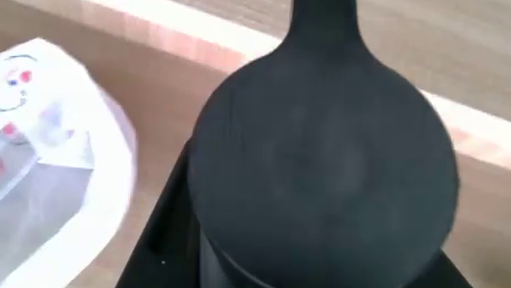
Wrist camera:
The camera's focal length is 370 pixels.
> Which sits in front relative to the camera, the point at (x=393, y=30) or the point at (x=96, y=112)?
the point at (x=393, y=30)
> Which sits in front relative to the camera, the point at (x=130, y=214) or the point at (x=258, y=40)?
the point at (x=258, y=40)
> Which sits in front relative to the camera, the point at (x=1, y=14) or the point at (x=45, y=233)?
the point at (x=45, y=233)
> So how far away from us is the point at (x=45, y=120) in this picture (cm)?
39.7cm
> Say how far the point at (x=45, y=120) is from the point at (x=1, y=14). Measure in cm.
23.4cm
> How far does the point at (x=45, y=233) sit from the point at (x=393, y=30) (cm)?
40.7cm
